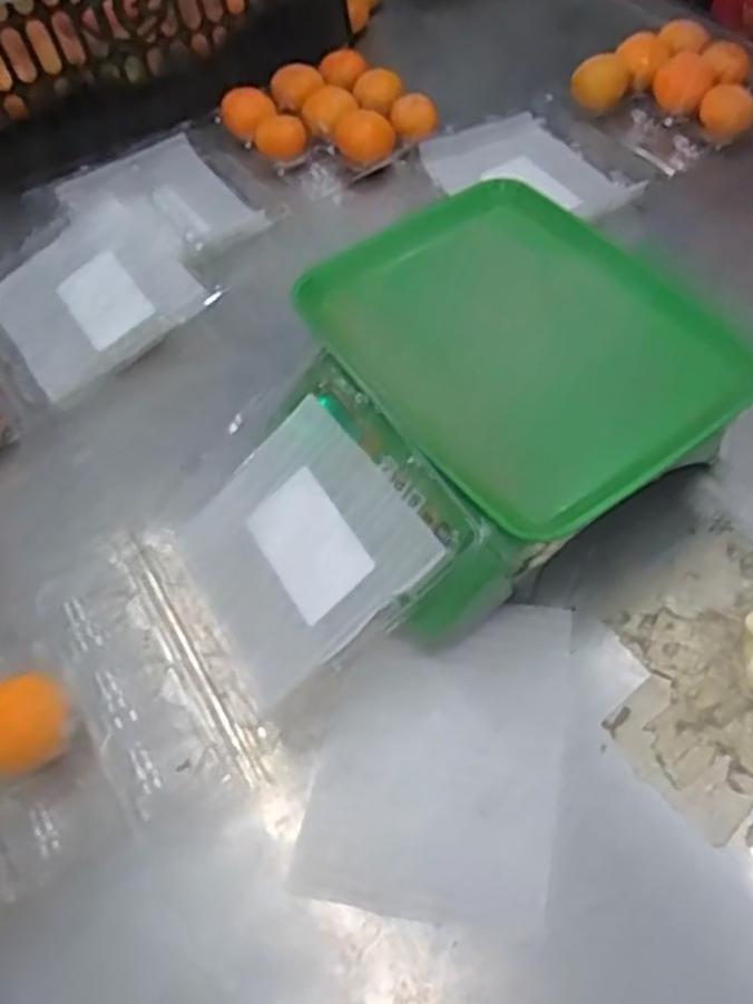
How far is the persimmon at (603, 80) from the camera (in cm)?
91.0
